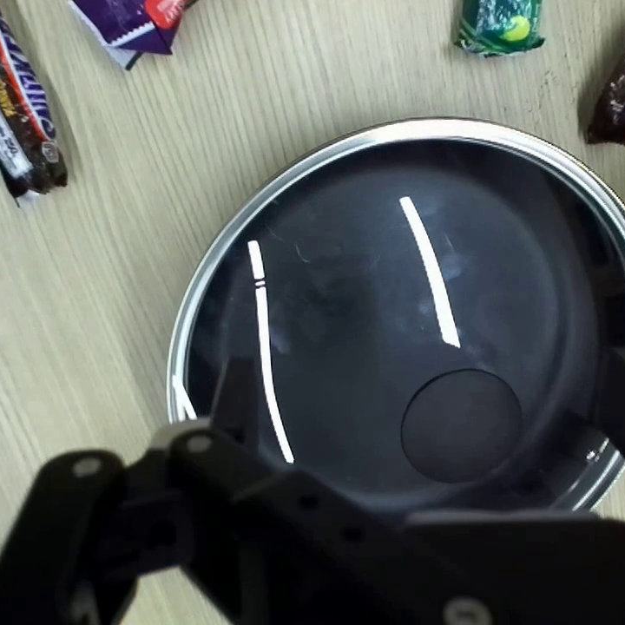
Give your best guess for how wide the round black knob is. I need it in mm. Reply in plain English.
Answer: roughly 58 mm
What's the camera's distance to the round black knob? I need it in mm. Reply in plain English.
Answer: That's 293 mm.
